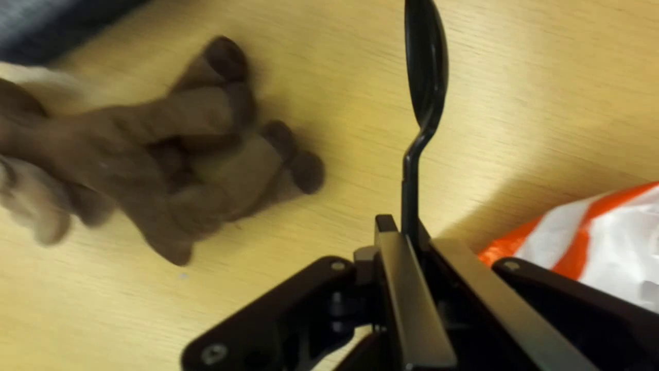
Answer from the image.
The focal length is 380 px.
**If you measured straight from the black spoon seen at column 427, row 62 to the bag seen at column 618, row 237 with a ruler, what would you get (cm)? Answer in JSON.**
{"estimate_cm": 20.9}

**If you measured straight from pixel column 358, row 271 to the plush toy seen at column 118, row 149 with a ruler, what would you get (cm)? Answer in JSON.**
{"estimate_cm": 16.9}

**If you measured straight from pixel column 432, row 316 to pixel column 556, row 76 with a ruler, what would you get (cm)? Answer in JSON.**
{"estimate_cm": 24.2}

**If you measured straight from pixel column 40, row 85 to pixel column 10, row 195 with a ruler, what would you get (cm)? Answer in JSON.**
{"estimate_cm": 9.8}

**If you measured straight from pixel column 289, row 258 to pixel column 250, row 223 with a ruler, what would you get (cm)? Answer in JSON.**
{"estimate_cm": 4.1}

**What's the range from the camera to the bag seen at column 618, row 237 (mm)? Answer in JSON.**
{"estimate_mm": 249}

